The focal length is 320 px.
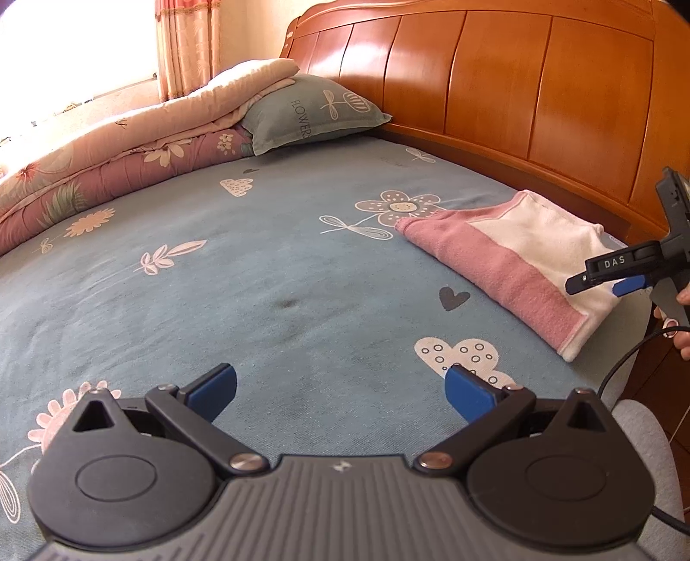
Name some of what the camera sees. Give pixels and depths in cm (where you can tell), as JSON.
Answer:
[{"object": "dusty-pink band", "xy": [496, 267]}, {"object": "blue-grey patterned bedsheet", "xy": [259, 302], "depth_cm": 36.1}]

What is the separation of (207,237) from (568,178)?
72.6 cm

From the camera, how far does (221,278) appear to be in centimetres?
40.3

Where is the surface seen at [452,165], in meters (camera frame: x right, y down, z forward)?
(0.288, -0.327, 0.756)

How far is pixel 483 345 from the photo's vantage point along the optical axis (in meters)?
0.304

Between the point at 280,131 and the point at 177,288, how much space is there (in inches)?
23.16

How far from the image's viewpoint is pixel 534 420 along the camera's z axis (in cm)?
7.7

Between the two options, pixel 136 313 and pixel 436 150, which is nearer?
pixel 136 313

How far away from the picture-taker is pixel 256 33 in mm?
1701

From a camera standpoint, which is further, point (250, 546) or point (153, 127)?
point (153, 127)

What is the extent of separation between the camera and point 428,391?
0.880ft

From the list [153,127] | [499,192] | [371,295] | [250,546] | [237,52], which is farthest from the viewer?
[237,52]

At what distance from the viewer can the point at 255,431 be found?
23.8 centimetres

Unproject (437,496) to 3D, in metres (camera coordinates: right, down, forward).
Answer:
(0.019, 0.040, 0.051)

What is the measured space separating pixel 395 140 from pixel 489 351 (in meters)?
0.823

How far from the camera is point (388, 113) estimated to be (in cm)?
91.7

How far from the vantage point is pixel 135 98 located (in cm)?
164.8

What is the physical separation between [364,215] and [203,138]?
0.612m
